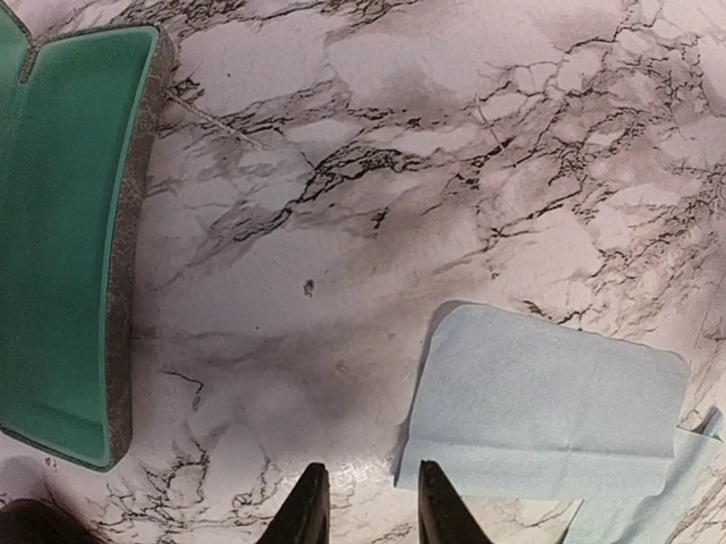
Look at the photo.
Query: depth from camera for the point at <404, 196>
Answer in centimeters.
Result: The depth is 12 centimeters.
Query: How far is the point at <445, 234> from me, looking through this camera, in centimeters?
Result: 13 centimeters.
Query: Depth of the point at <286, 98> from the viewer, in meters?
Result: The depth is 0.12 meters.
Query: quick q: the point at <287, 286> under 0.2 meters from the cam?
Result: Yes
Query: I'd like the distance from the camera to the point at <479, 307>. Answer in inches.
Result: I'd estimate 5 inches.
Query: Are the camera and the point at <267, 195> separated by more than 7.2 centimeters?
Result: Yes
